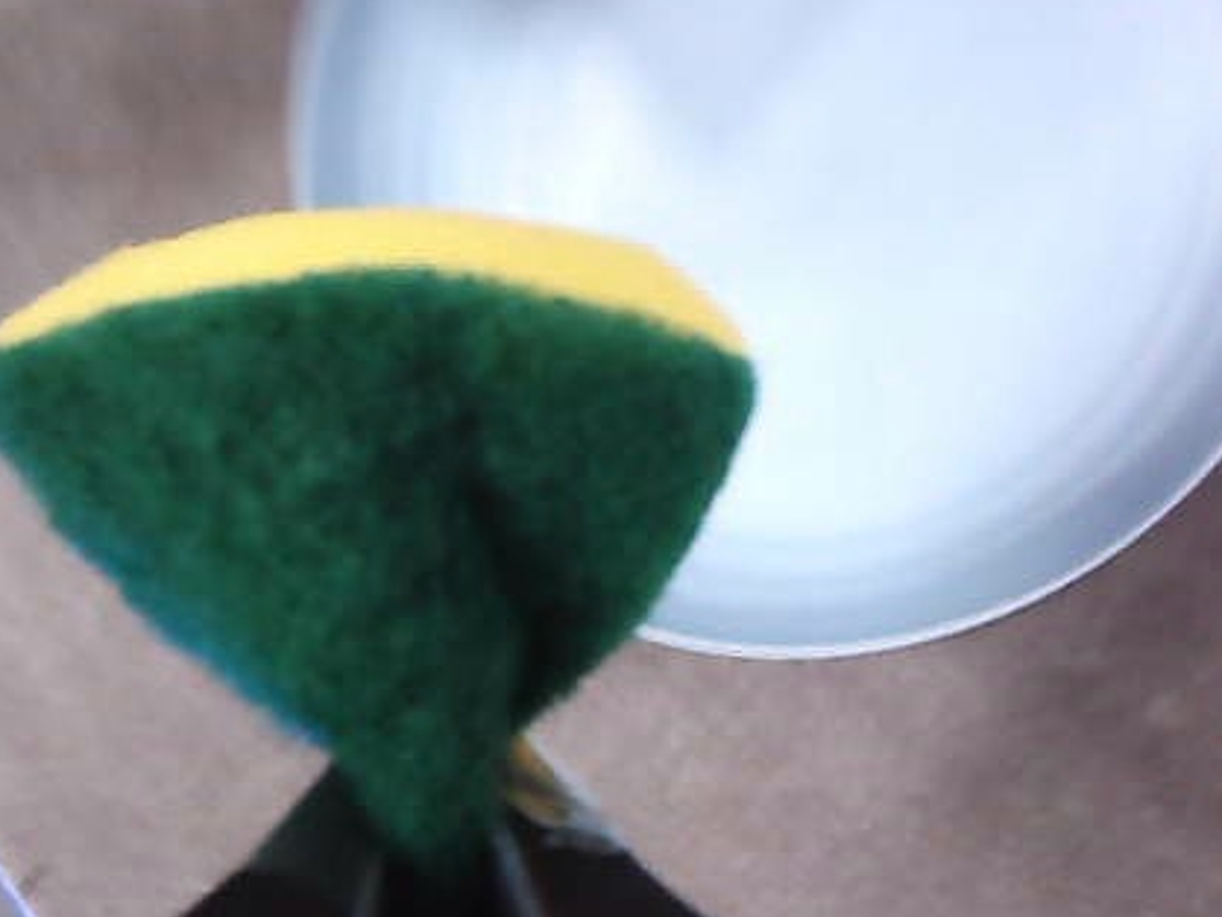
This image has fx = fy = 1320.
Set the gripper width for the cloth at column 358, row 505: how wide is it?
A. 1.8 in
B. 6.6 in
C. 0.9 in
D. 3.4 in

A. 1.8 in

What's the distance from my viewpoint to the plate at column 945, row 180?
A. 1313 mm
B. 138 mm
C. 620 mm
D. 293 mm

D. 293 mm

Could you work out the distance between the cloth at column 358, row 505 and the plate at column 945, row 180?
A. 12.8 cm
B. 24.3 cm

B. 24.3 cm

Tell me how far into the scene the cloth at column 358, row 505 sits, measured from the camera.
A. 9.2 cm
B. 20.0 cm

A. 9.2 cm

